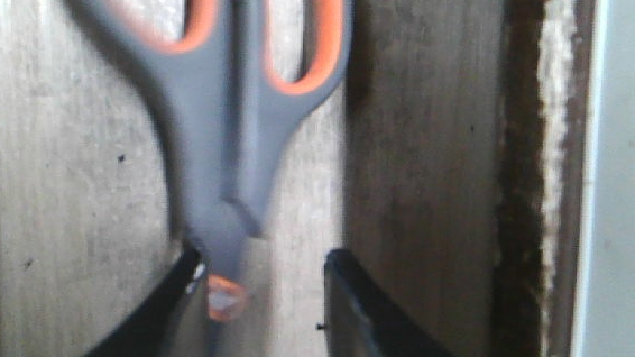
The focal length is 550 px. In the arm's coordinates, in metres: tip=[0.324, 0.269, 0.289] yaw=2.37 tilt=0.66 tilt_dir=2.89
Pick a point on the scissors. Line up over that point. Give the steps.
Scissors: at (227, 113)
Where the gripper would land: (202, 252)
Gap right in the picture ≈ 0.007 m
Gap up in the picture ≈ 0.037 m
Picture right, in the arm's axes = (cos(yaw), sin(yaw)) = (cos(2.37), sin(2.37)) = (-0.717, 0.697)
Picture up, in the arm's axes = (-sin(yaw), cos(yaw)) = (-0.697, -0.717)
Move = gap right × picture right + gap up × picture up = 0.007 × (-0.717, 0.697) + 0.037 × (-0.697, -0.717) = (-0.031, -0.022) m
Target = tip + move = (0.324, 0.269) + (-0.031, -0.022) = (0.293, 0.247) m
Distance to move = √((-0.031)² + (-0.022)²) = 0.038 m
Already lined up (within 0.02 m)? 0.038 ≥ 0.02, so no
